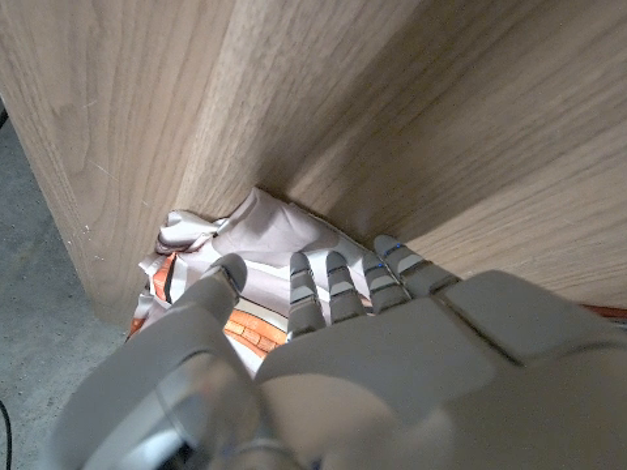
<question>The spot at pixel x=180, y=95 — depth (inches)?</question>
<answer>It's about 5.7 inches away.</answer>
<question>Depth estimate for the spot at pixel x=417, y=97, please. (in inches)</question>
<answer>4.9 inches, roughly.</answer>
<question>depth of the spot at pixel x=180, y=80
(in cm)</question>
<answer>Looks like 13.8 centimeters.</answer>
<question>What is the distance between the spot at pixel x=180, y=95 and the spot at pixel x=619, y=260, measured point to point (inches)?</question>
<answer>Looks like 10.0 inches.</answer>
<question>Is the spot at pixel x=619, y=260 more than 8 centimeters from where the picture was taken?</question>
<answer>Yes.</answer>
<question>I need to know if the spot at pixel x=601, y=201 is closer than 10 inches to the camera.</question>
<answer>Yes.</answer>
